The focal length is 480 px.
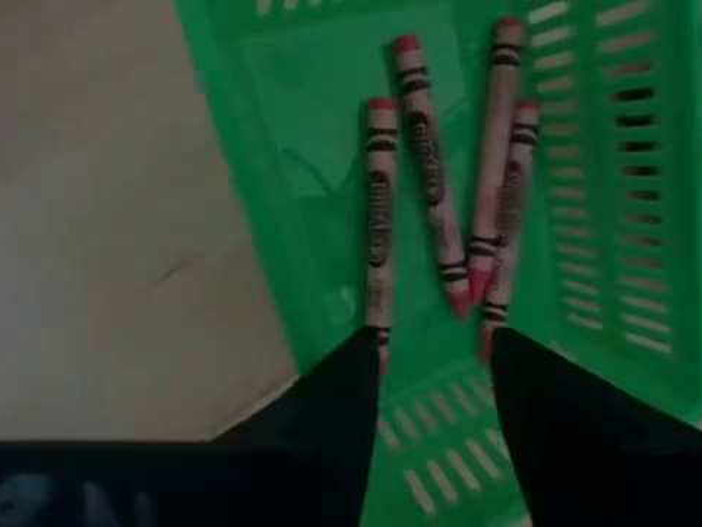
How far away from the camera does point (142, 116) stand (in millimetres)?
133

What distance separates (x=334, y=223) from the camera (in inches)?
5.94

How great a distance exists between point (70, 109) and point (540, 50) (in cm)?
13.3

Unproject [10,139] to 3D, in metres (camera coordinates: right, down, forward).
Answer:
(-0.085, -0.031, 0.126)

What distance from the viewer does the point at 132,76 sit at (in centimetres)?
13.0

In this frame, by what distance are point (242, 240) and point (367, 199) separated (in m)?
0.040

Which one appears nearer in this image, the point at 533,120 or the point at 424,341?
the point at 533,120

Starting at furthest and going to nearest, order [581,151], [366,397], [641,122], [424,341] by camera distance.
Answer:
1. [424,341]
2. [581,151]
3. [641,122]
4. [366,397]

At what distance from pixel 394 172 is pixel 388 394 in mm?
76

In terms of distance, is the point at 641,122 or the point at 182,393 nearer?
the point at 641,122

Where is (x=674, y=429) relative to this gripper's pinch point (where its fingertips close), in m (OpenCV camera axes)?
(0.022, 0.002, -0.050)

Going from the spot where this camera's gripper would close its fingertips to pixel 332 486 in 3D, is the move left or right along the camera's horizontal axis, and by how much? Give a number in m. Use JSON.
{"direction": "left", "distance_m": 0.023}

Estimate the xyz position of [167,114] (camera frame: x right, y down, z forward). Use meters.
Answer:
(-0.050, -0.040, 0.134)

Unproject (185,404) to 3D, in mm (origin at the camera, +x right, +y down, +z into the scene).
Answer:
(-52, 44, 153)

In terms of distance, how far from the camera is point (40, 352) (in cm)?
13.9

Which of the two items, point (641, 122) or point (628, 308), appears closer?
point (641, 122)

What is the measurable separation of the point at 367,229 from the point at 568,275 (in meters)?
0.075

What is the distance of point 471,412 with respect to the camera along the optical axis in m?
0.154

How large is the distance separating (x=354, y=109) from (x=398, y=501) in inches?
4.53

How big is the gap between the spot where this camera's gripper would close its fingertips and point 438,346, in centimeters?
6.3

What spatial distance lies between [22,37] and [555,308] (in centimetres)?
17.9

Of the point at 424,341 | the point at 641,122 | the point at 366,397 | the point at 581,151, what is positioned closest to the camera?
the point at 366,397

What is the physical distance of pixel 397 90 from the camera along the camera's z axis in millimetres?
146

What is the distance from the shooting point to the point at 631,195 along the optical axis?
13.0 centimetres

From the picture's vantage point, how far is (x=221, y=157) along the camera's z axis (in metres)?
0.140

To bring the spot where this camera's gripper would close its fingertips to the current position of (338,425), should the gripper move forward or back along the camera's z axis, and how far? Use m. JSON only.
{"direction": "back", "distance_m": 0.045}

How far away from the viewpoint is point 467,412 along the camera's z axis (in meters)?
0.154
